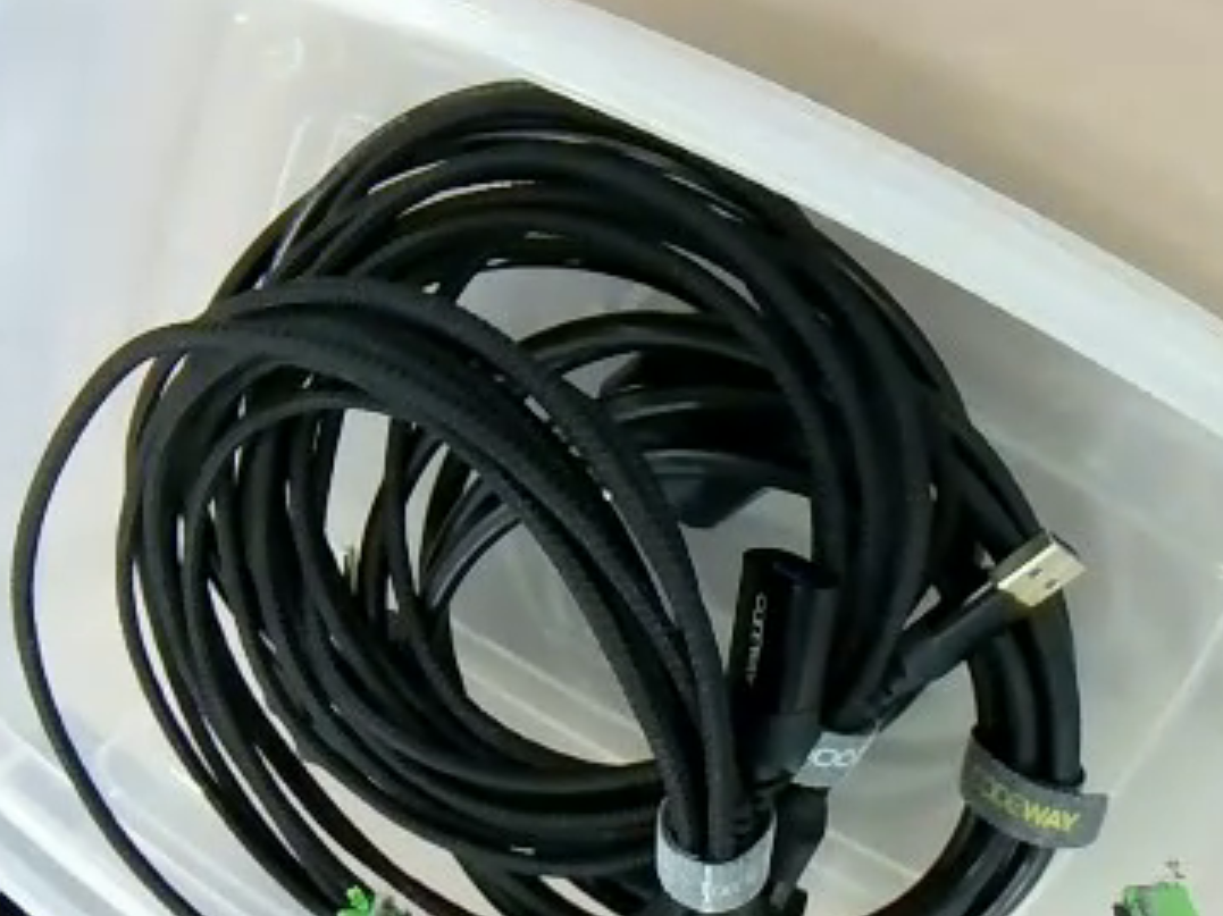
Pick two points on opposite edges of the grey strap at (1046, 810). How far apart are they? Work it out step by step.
Physical size ≈ 2.8 cm
Edges: (963, 775), (1098, 832)
Size in pixels = √((1098 − 963)² + (832 − 775)²) = 147 px
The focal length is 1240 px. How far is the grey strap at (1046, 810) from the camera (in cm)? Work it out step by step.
Depth = focal length × physical size / size in pixels = 1240 × 2.8 / 147 = 23.6 cm
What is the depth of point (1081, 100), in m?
0.226
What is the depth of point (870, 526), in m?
0.197
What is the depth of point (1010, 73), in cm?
22.8
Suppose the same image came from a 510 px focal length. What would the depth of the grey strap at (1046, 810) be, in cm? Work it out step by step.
Depth = focal length × physical size / size in pixels = 510 × 2.8 / 147 = 9.7 cm
